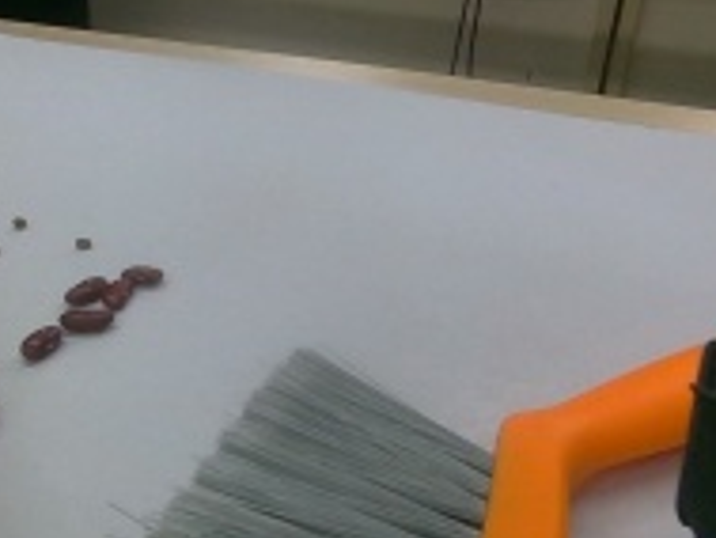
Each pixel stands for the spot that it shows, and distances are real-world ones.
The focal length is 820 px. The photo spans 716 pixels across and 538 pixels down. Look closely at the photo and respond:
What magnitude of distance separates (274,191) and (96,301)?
0.334ft

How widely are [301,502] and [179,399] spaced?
50 mm

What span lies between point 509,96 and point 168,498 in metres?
0.378

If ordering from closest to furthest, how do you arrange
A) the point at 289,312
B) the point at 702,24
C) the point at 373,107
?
the point at 289,312 < the point at 373,107 < the point at 702,24

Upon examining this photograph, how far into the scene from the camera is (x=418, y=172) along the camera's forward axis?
0.356m

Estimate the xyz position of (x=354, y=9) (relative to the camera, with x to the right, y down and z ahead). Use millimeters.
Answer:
(-14, -473, 1549)

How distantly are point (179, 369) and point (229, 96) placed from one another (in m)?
0.242

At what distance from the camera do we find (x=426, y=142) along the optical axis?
15.24 inches

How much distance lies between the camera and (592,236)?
0.311 meters

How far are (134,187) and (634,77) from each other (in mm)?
1298

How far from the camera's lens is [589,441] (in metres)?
0.197

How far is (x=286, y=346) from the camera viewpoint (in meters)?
0.241

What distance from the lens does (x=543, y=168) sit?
0.365 m

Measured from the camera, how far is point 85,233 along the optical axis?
29.7cm

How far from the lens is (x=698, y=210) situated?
0.335 meters

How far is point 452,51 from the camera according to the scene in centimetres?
152.4

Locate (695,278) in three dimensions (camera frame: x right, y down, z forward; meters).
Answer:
(0.108, 0.004, 0.289)

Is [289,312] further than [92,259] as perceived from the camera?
No

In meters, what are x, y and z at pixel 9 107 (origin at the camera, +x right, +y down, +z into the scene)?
(-0.183, -0.085, 0.416)

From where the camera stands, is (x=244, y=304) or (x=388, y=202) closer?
(x=244, y=304)

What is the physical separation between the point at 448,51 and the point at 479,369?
1358 millimetres

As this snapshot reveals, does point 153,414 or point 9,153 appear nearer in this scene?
point 153,414

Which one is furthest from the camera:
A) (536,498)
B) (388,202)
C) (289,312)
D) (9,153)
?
(9,153)
